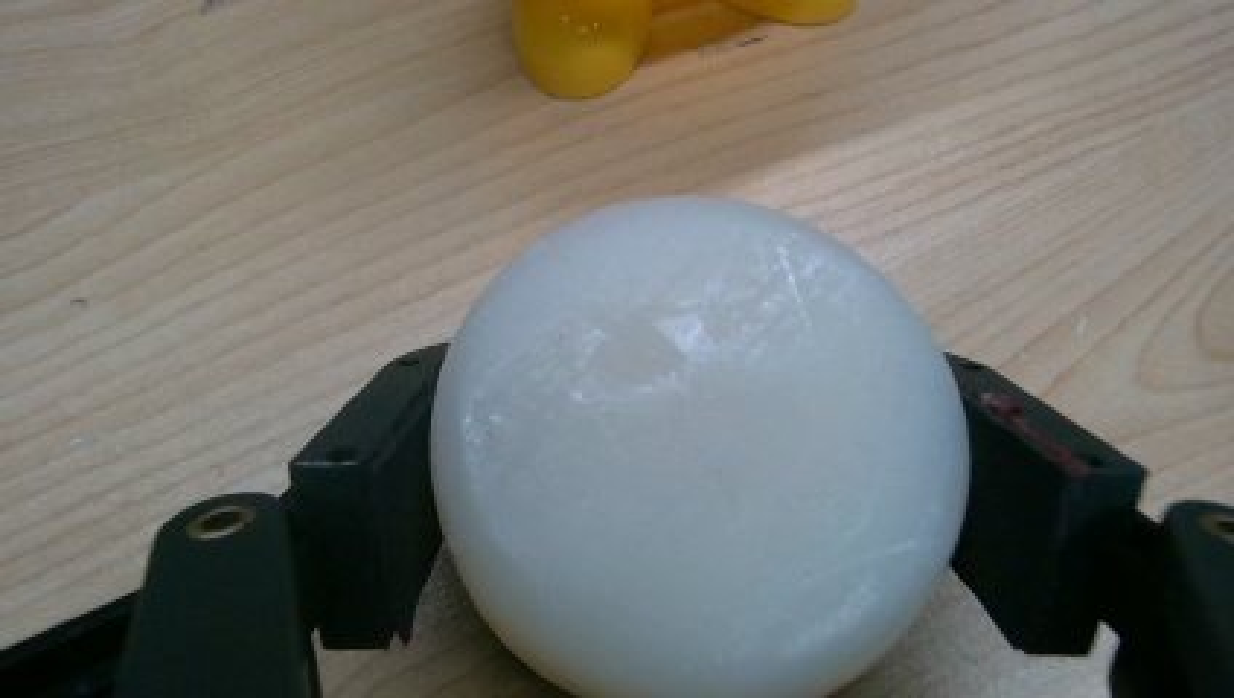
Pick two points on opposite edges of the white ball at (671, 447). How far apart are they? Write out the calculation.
Physical size: about 5.9 cm
Endpoints: (432, 447), (964, 447)
Size in pixels = 964 - 432 = 532 px
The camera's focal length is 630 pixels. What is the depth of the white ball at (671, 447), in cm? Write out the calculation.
Distance from the camera = focal length * physical size / size in pixels = 630 * 5.9 / 532 = 7.0 cm
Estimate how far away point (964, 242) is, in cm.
12.7
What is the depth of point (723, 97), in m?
0.14
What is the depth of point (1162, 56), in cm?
14.9
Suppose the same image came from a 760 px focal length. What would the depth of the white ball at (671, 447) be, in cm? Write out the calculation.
Distance from the camera = focal length * physical size / size in pixels = 760 * 5.9 / 532 = 8.4 cm
